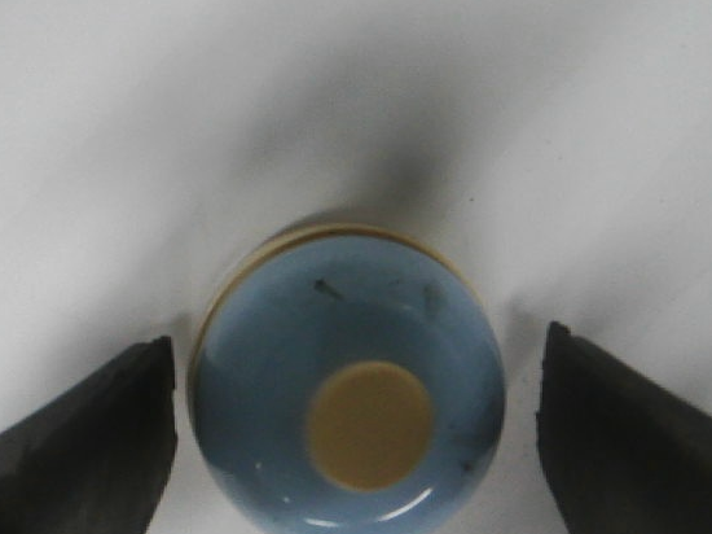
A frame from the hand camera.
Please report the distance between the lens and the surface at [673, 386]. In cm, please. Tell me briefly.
14.8 cm, roughly.

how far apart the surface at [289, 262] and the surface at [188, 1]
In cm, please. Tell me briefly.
That's roughly 6.6 cm.

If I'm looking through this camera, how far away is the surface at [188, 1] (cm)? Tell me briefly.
Estimated at 13.3 cm.

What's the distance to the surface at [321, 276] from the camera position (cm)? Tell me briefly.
The camera is 10.6 cm from the surface at [321, 276].

